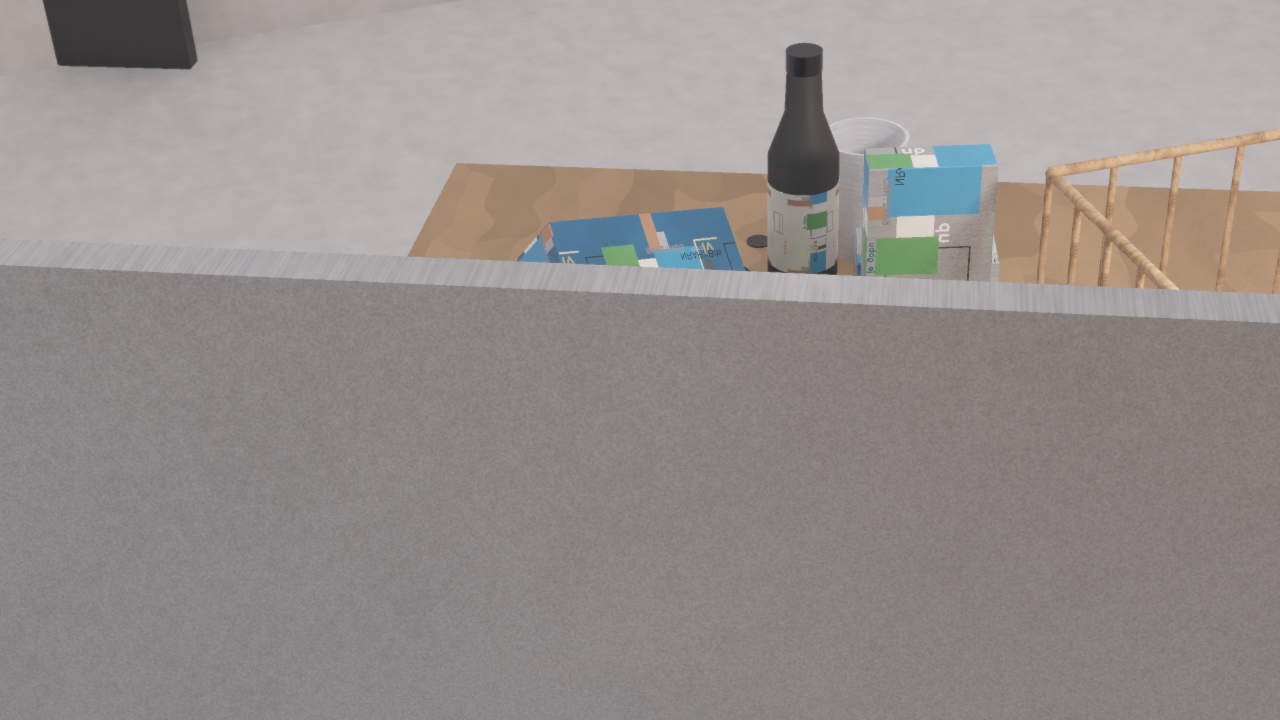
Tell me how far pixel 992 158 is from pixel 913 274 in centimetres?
11.0

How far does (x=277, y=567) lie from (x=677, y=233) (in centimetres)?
70.9

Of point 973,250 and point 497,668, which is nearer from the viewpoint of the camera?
point 497,668

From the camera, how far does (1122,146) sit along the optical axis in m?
3.787

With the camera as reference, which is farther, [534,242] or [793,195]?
[793,195]

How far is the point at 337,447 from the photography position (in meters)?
0.731

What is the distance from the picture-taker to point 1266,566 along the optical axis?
0.691 m

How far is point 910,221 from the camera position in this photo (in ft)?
4.542

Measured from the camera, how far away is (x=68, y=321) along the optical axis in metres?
0.717

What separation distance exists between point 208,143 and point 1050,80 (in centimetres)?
188.4

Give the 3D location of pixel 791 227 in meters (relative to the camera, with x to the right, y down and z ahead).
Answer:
(0.127, -0.111, 1.510)

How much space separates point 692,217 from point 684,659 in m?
0.721

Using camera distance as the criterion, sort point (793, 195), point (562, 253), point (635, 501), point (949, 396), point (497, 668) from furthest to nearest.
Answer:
1. point (793, 195)
2. point (562, 253)
3. point (497, 668)
4. point (635, 501)
5. point (949, 396)

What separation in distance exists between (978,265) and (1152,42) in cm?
304.7

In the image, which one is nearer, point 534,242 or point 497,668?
point 497,668

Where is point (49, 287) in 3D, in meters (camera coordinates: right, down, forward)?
(-0.232, -0.028, 0.709)

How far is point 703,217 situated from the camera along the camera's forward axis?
1.448 m

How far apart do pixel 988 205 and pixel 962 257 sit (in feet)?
0.158

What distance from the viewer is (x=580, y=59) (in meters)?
4.283

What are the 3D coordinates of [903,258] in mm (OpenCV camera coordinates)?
(204, -79, 1402)

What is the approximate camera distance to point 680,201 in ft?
5.698

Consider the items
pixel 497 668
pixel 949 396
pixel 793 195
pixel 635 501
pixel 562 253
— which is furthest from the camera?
pixel 793 195

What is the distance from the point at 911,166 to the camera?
1.362 metres
